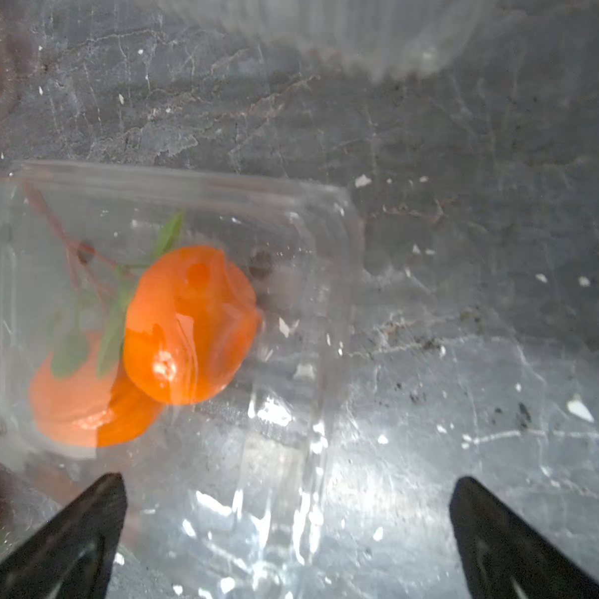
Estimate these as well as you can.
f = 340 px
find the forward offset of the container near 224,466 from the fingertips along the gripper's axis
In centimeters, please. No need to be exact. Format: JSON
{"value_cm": 7}
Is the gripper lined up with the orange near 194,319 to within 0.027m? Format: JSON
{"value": false}
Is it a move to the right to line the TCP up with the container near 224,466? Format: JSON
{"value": false}
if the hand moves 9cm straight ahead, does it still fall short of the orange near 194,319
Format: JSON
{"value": false}
